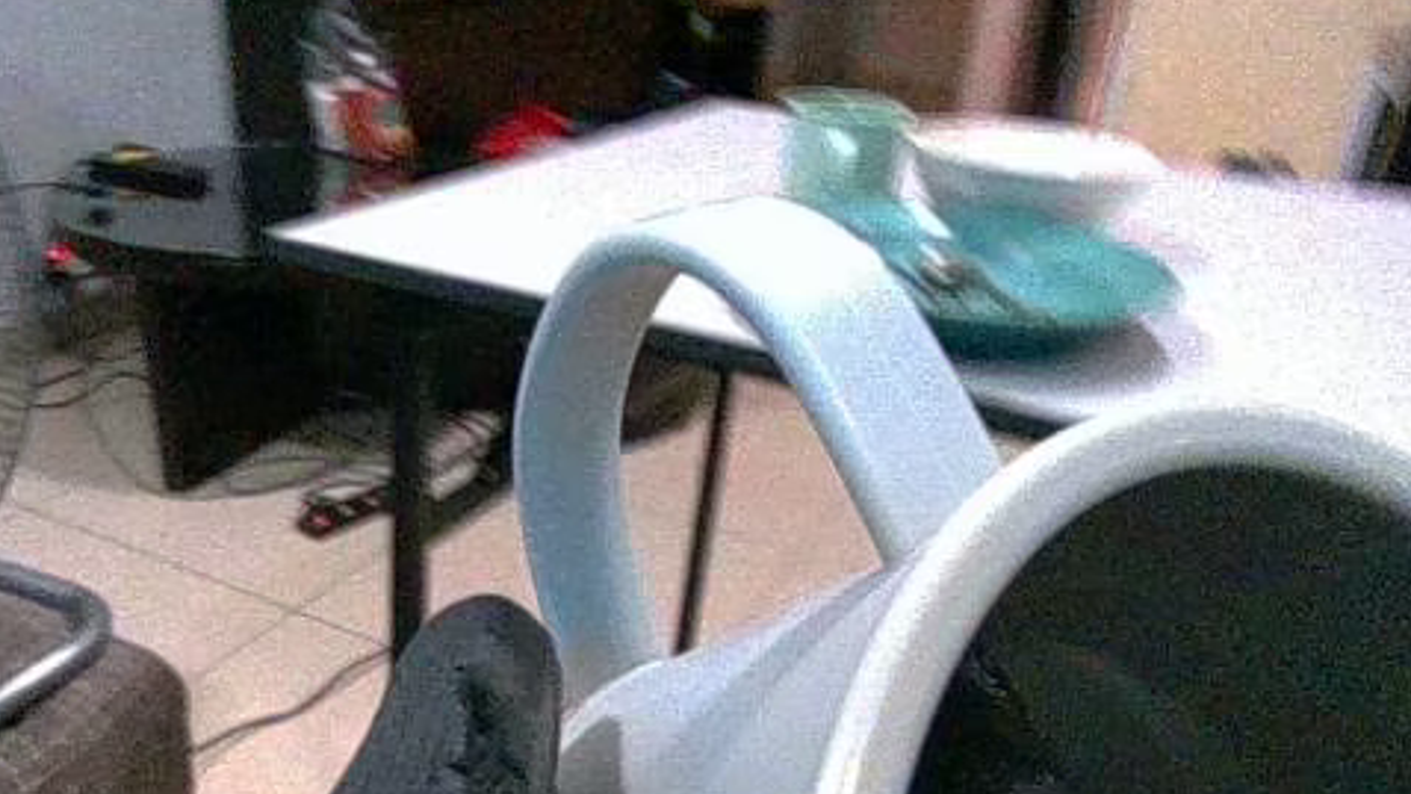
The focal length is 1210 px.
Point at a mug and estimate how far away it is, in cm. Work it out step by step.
Pixel: (842, 152)
Edge pixels: (786, 149), (904, 149)
Apparent size = 904 − 786 = 118 px
Real size ≈ 7.3 cm
Distance from the camera = focal length × real size ÷ apparent size = 1210 × 7.3 ÷ 118 = 74.9 cm
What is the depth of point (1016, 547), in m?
0.065
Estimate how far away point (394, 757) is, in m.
0.071
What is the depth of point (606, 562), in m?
0.133
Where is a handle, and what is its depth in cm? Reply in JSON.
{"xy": [810, 290], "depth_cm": 8.6}
